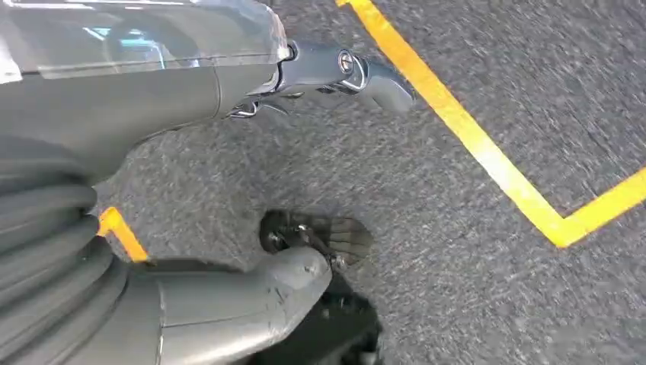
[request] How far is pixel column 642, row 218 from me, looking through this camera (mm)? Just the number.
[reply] 207
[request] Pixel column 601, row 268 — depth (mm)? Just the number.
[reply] 214
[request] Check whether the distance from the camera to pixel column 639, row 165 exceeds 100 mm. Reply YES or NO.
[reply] YES
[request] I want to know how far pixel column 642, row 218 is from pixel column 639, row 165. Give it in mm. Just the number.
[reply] 34
